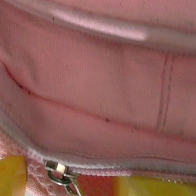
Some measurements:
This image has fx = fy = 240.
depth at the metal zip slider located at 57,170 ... 0.08 meters.
